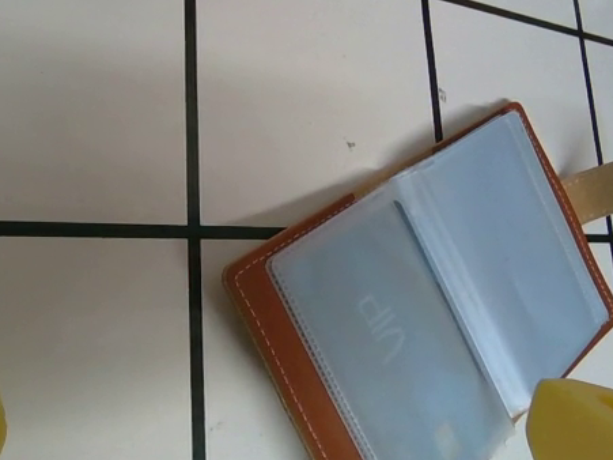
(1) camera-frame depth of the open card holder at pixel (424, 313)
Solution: Seen from the camera, the open card holder at pixel (424, 313) lies at a depth of 0.180 m.
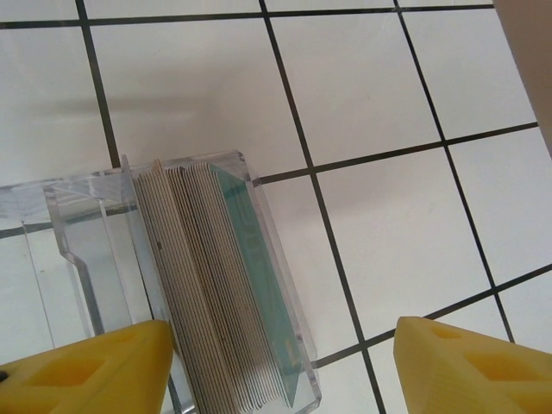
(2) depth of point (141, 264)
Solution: Seen from the camera, point (141, 264) lies at a depth of 0.160 m.
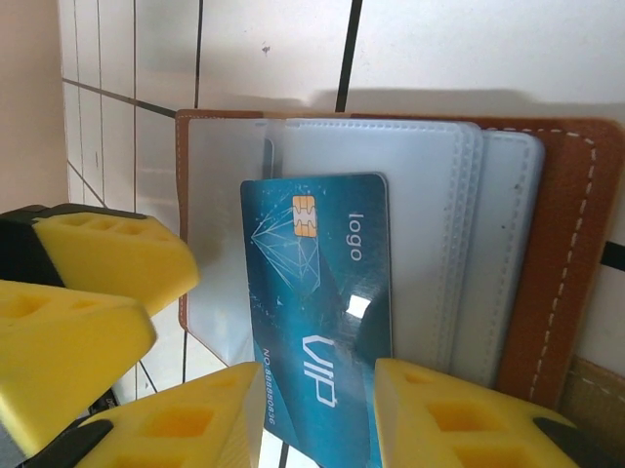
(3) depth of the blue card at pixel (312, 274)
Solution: Seen from the camera, the blue card at pixel (312, 274) lies at a depth of 0.105 m.
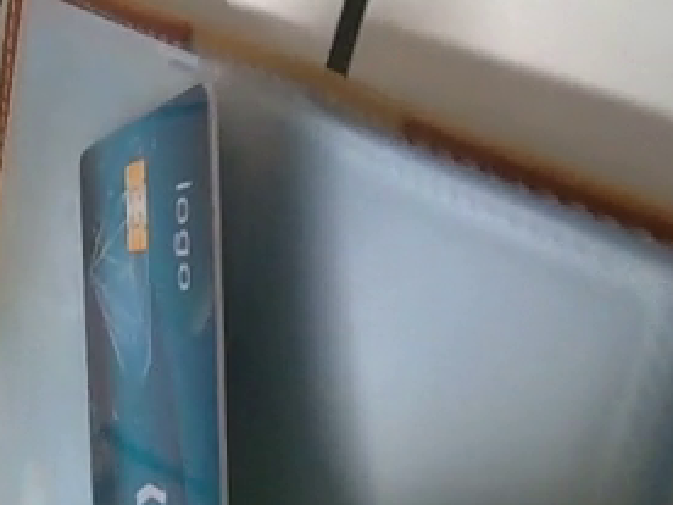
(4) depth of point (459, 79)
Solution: Seen from the camera, point (459, 79) lies at a depth of 0.100 m.
